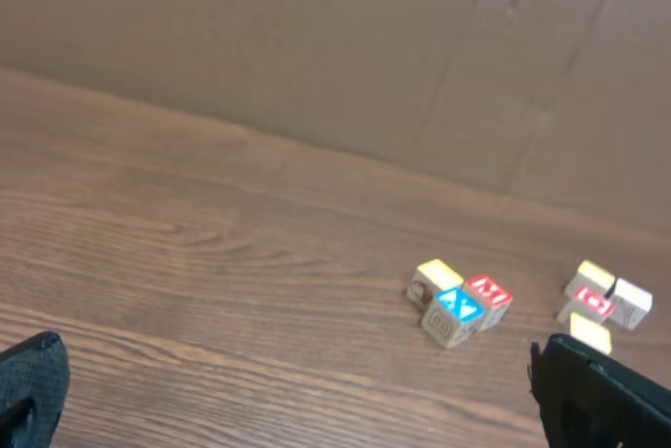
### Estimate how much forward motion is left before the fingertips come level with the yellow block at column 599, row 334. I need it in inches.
8 in

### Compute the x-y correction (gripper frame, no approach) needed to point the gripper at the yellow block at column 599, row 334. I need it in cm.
24 cm to the right, 18 cm down

